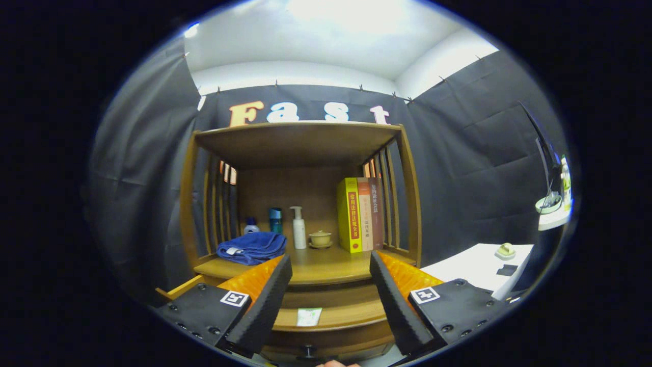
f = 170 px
Operator: Distance of the wooden cabinet near (300, 148) from the lens?
Robot: 584 mm
Operator: Distance of the saucer near (323, 246) from the lens?
Robot: 690 mm
Operator: Distance of the point at (255, 255) from the lens?
Robot: 438 mm
Operator: Distance of the teal bottle near (275, 220) from the lens?
Robot: 758 mm
Operator: Distance of the bench near (326, 267) from the lens?
Robot: 434 mm
Operator: Distance of the white pump bottle near (298, 228) from the lens?
Robot: 738 mm
